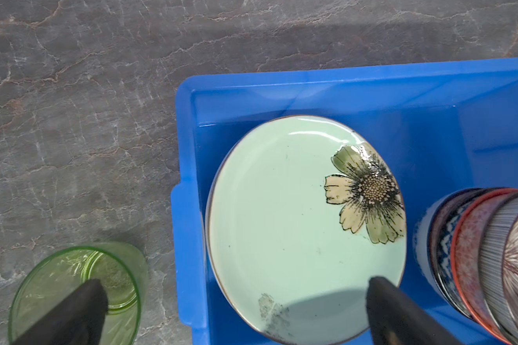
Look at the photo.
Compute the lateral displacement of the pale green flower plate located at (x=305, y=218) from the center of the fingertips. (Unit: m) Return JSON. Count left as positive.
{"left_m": -0.077}
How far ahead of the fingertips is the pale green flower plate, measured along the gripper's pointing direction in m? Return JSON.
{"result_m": 0.144}
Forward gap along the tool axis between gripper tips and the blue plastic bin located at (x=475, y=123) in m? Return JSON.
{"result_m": 0.232}
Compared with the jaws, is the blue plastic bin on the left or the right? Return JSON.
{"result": "right"}
